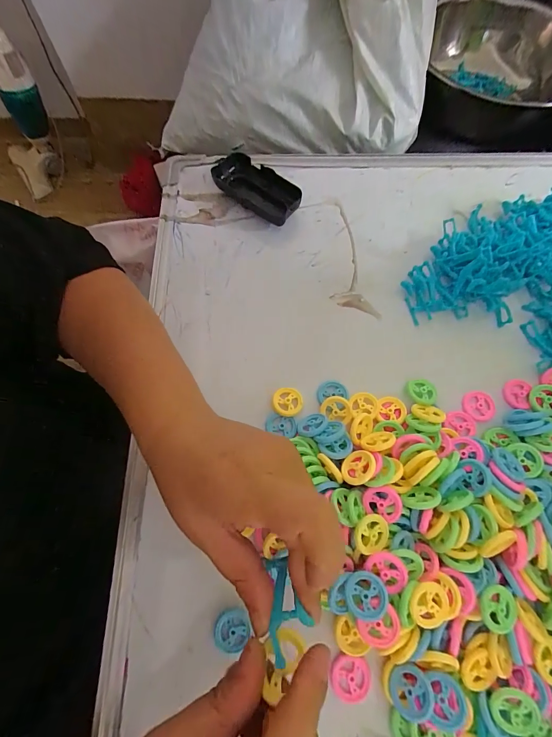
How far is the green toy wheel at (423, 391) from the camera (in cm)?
32.3
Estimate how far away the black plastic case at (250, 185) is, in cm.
40.1
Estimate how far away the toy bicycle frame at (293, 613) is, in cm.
18.4
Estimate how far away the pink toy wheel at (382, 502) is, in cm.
26.2
